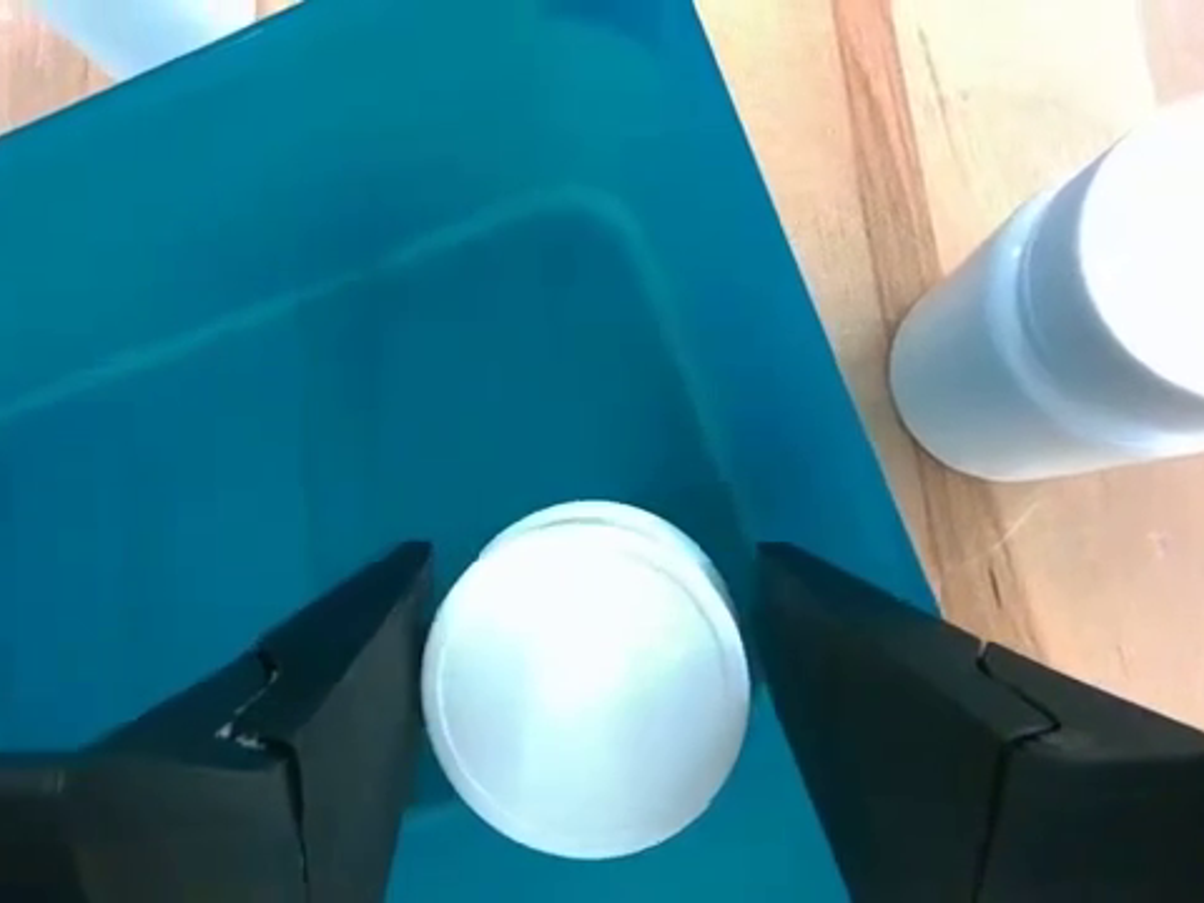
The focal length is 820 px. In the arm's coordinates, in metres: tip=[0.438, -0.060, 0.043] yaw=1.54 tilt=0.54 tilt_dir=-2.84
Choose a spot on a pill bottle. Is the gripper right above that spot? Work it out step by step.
Pill bottle: at (585, 678)
Where the gripper would land: (612, 586)
Offset right in the image ≈ -0.002 m
Offset up in the image ≈ -0.010 m
Image right, in the arm's axes = (cos(yaw), sin(yaw)) = (cos(1.54), sin(1.54)) = (0.031, 1.000)
Image up, in the arm's axes = (-sin(yaw), cos(yaw)) = (-1.000, 0.031)
Move = offset right * image right + offset up * image up = -0.002 * (0.031, 1.000) + (-0.010) * (-1.000, 0.031) = (0.010, -0.002) m
Target = tip + move = (0.438, -0.060) + (0.010, -0.002) = (0.448, -0.062) m
Length of the move = sqrt(0.010^2 + (-0.002)^2) = 0.010 m
Lined up (within 0.02 m)? 0.010 < 0.02, so yes
